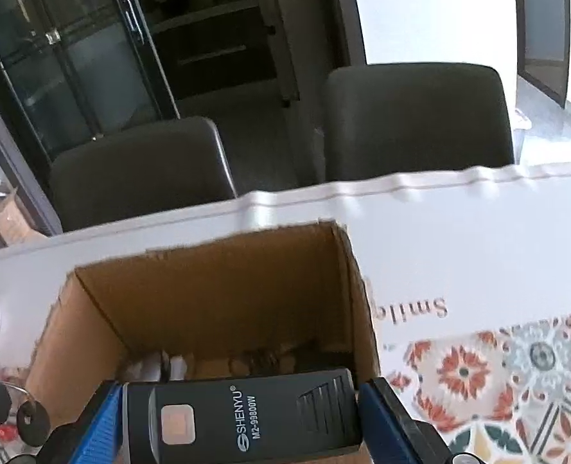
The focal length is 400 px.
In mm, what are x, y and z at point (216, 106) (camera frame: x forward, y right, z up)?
(3025, -525, 1012)

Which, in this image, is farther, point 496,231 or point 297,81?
point 297,81

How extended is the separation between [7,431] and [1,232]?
1.533m

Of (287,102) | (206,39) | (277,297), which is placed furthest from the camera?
(206,39)

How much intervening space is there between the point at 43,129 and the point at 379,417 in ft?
6.024

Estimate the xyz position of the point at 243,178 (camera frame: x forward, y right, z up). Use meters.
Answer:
(2.070, -0.216, 0.284)

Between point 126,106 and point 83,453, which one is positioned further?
point 126,106

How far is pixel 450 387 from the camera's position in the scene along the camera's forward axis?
1.063 ft

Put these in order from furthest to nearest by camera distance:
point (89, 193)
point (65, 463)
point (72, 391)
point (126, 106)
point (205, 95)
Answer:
point (205, 95) > point (126, 106) > point (89, 193) > point (72, 391) > point (65, 463)

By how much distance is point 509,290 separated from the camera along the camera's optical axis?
1.292ft

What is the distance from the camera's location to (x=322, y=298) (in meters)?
0.337

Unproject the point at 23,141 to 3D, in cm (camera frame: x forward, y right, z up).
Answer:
(147.7, -116.0, 44.9)

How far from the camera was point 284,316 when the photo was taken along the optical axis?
0.349 m

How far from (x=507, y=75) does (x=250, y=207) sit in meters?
1.269

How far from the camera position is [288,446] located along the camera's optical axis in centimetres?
10.1

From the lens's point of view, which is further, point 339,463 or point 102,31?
point 102,31

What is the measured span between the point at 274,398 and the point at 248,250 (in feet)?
0.654

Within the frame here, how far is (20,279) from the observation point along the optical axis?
1.904ft

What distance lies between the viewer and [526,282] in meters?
0.398

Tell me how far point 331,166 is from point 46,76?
51.28 inches

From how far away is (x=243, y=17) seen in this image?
2809 mm

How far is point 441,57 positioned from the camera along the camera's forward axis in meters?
1.240
